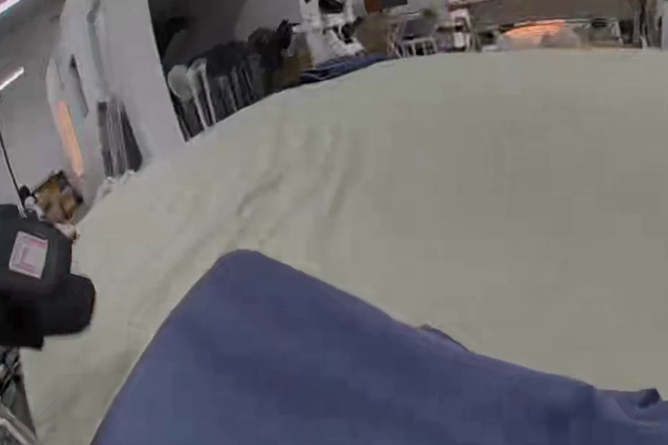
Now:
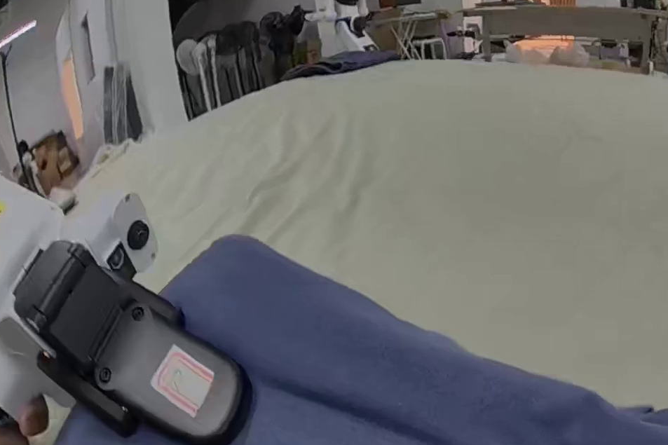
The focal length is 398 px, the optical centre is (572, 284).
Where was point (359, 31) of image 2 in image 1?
[347, 37]
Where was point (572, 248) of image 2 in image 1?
[561, 223]
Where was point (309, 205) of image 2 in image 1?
[299, 209]
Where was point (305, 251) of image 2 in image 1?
[296, 254]
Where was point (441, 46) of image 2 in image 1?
[432, 44]
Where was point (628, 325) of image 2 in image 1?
[621, 296]
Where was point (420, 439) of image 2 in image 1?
[414, 431]
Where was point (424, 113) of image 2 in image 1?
[412, 108]
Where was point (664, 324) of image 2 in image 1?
[660, 292]
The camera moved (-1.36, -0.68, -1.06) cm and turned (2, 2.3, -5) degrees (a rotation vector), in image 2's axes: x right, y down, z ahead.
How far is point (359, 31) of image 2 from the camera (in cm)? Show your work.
In image 1: (347, 37)
Lens distortion: too large to triangulate
Estimated depth ≈ 296.9 cm
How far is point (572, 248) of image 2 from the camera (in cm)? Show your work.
In image 1: (561, 223)
Lens distortion: small
Without the rotation = (561, 223) rotated by (-2, -2.3, 5) degrees = (550, 236)
Disparity in x = 550 − 572 = -22 px
Pixels from centre = 550 − 572 = -22 px
Depth = (focal length × move right − pixels from centre × move ahead) / disparity = (398 × (-1.36) − (-22) × (-1.06)) / (-22) = (-541.28 − 23.32) / (-22) = -564.6 / (-22) = 25.7 cm
